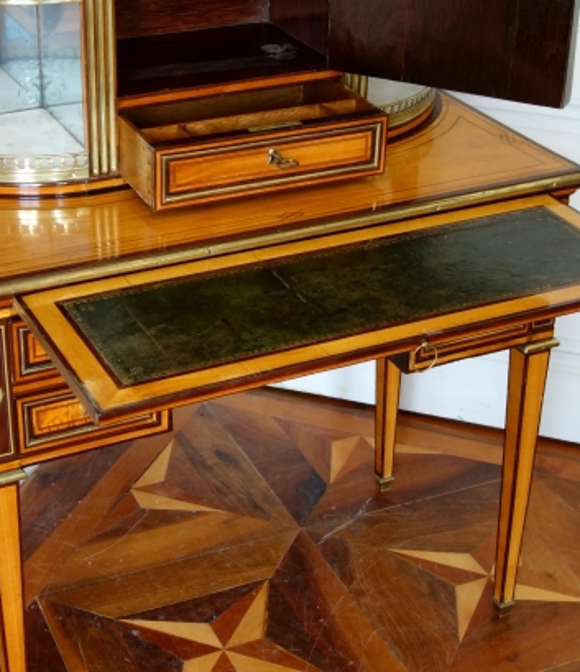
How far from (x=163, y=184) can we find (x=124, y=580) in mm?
755

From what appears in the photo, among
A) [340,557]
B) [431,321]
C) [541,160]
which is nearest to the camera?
[431,321]

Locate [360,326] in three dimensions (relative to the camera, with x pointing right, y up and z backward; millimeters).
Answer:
(76, 11, -1403)

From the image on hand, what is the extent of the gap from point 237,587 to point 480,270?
2.42 ft

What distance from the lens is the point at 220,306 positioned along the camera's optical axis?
4.66 feet

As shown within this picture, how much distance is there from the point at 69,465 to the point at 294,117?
878 mm

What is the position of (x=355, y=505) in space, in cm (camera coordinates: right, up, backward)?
(11, -28, -222)

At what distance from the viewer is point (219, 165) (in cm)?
155

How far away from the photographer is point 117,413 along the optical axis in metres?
1.23

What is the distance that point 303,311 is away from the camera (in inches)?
55.9

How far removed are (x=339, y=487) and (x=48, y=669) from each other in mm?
624

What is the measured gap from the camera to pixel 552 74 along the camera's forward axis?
5.05ft

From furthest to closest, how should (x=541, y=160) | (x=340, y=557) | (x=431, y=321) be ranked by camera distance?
(x=340, y=557) > (x=541, y=160) > (x=431, y=321)

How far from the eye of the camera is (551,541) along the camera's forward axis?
2158mm

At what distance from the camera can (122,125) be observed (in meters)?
1.58

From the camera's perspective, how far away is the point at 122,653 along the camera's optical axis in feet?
6.19

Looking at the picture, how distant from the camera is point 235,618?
196 centimetres

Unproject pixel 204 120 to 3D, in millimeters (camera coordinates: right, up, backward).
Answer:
(-108, 273, -1631)

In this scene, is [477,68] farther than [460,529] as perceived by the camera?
No

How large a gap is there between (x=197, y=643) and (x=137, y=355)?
73 centimetres

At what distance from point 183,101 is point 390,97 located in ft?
1.00

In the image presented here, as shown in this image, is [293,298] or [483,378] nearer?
[293,298]

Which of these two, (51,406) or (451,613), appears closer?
(51,406)
